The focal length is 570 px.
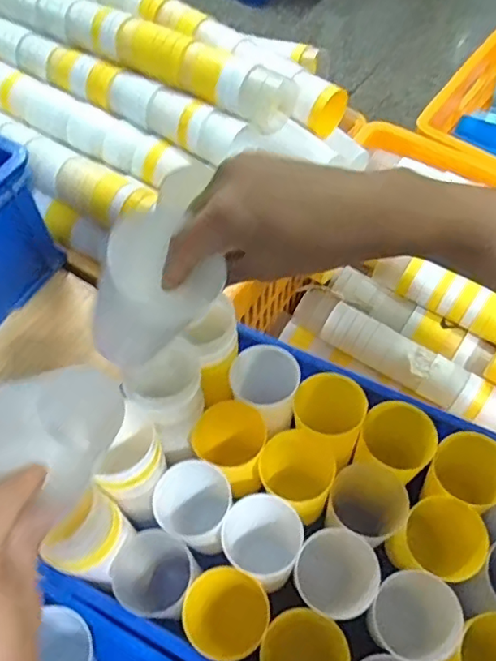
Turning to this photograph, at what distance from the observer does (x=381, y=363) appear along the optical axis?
0.788m

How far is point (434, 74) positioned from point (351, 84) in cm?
29.2

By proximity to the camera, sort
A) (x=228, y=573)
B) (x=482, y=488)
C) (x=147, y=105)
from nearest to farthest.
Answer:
(x=228, y=573)
(x=482, y=488)
(x=147, y=105)

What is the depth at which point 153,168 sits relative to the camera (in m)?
0.744

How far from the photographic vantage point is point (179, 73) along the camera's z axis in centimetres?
73.5

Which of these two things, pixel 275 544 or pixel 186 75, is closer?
pixel 275 544

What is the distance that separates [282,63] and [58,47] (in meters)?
0.315

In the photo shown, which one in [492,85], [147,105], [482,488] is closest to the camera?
[482,488]

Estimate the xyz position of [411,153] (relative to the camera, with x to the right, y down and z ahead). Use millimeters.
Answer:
(240, -257, 850)

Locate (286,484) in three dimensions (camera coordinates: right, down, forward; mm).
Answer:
(38, 151, 554)

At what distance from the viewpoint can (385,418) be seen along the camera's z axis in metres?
0.512

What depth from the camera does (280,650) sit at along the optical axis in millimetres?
402

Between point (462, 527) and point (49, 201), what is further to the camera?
point (49, 201)

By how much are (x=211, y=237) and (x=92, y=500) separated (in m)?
0.225

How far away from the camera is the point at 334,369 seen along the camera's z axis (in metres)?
0.525

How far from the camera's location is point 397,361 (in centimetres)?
77.6

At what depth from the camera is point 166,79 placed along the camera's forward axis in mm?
747

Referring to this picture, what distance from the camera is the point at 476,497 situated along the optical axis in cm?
51.1

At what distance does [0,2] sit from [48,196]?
13.76 inches

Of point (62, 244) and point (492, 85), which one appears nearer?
point (62, 244)

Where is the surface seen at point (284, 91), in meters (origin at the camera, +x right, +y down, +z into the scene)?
(0.044, -0.285, 0.700)

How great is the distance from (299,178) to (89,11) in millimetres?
674

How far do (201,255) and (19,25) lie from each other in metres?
0.742
